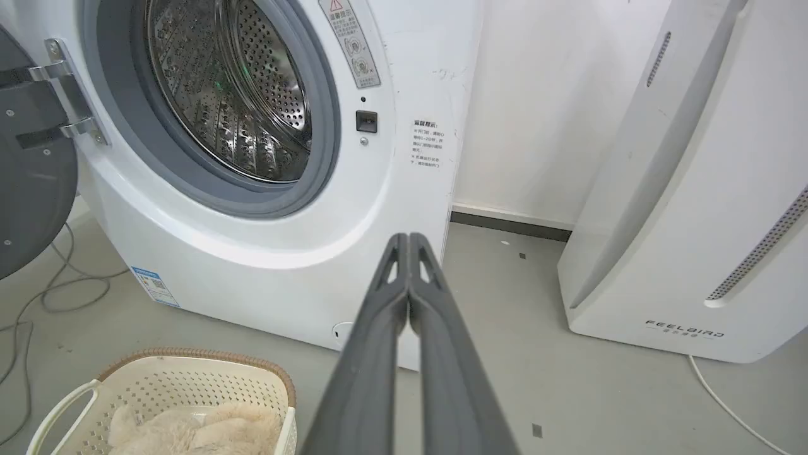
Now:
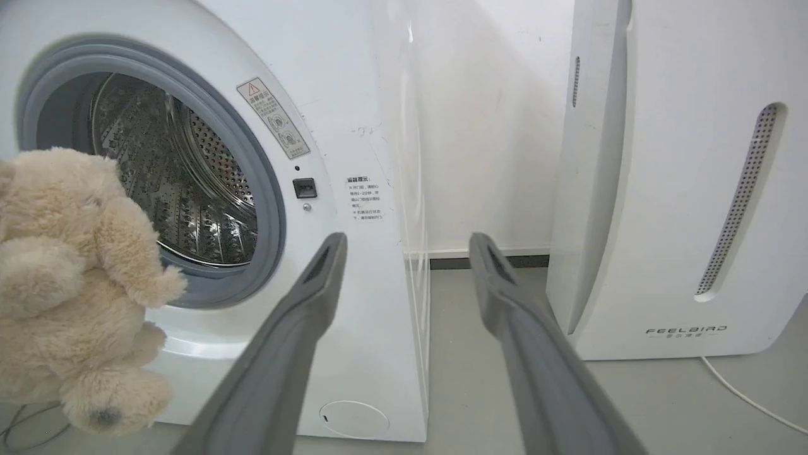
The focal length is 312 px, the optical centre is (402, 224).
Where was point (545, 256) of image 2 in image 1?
[567, 232]
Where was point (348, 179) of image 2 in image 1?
[415, 122]
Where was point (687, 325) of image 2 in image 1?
[686, 325]
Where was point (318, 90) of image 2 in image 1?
[408, 20]
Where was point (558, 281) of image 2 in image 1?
[574, 258]
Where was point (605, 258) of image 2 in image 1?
[631, 247]
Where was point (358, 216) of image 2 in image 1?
[416, 161]
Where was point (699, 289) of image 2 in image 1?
[711, 295]
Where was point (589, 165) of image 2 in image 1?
[647, 152]
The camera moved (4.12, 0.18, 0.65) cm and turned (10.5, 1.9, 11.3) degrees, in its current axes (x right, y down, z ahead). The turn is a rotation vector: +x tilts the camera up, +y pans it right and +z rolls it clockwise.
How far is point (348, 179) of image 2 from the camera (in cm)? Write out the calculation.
Same point in image 1: (415, 122)
Lens distortion: small
Corrected for the turn = (415, 122) rotated by (-10.5, -1.9, -11.3) degrees = (390, 182)
Disparity in x = 390 − 348 = 42 px
Pixels from centre = 390 − 402 = -12 px
Depth = (focal length × move right − pixels from centre × move ahead) / disparity = (312 × 4.12 − (-12) × 0.65) / 42 = (1285.44 − (-7.8)) / 42 = 1293.24 / 42 = 30.8 cm
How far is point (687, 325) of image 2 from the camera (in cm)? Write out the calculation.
Same point in image 1: (686, 325)
Lens distortion: too large to triangulate
Depth ≈ 55.1 cm
